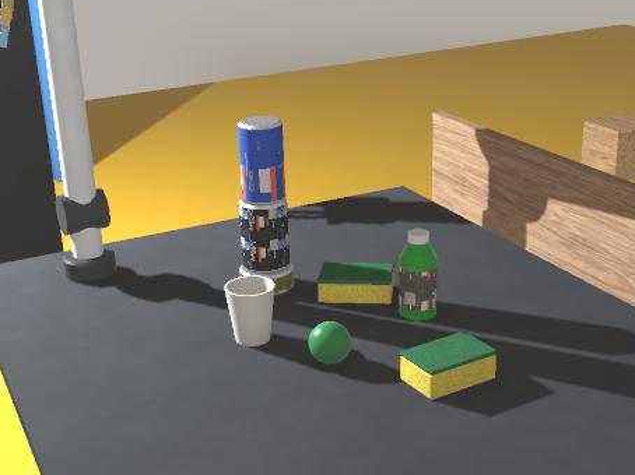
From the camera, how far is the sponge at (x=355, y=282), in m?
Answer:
1.49 m
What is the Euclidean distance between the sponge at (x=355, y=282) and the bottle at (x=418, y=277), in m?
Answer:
0.11 m
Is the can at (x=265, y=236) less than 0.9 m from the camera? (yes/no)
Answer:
no
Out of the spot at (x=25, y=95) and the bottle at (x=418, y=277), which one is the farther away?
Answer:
the spot at (x=25, y=95)
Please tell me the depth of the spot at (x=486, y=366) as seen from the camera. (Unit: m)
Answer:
1.26 m
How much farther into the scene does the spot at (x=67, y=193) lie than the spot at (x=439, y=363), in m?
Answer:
0.34 m
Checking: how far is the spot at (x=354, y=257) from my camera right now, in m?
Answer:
1.68 m
